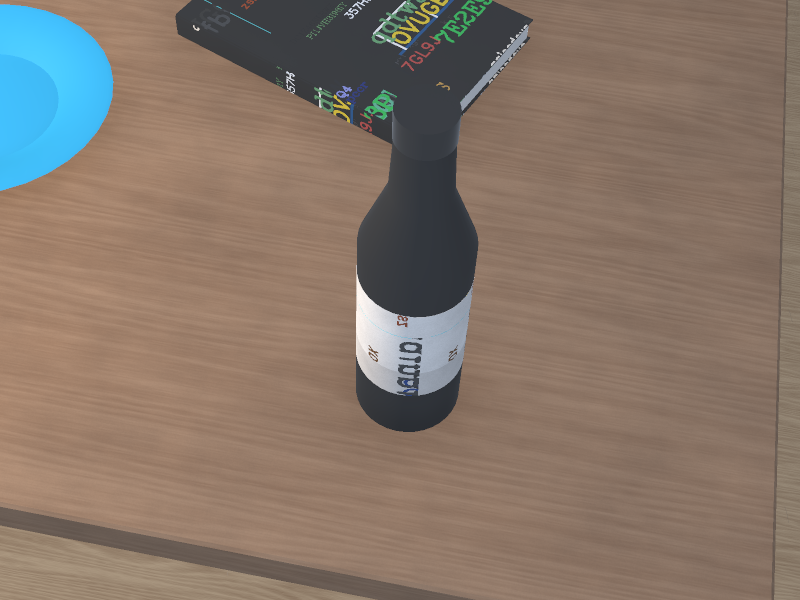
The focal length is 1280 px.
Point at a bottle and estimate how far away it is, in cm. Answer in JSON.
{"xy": [415, 270], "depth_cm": 60.6}
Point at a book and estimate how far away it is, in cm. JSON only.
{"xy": [361, 48], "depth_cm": 87.8}
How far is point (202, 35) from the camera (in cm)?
88.9
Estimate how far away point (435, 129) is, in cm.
54.7
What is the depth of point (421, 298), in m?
0.619
